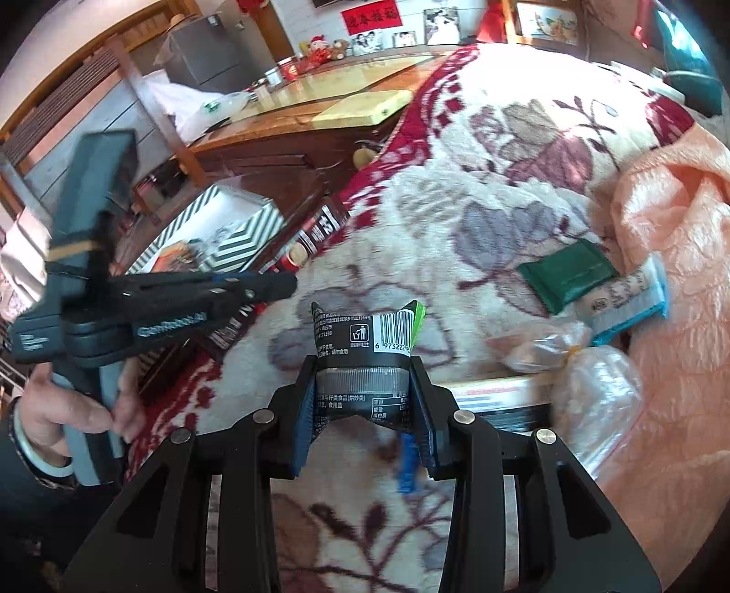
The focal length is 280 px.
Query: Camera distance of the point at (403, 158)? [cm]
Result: Approximately 35.1 cm.
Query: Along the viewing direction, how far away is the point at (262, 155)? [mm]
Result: 765 mm, roughly.
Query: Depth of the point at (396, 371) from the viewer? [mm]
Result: Close to 103 mm.
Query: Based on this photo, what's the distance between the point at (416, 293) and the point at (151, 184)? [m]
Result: Estimated: 2.628 m.
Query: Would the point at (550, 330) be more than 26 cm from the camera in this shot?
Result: no
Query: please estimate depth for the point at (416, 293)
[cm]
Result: Approximately 21.3 cm.
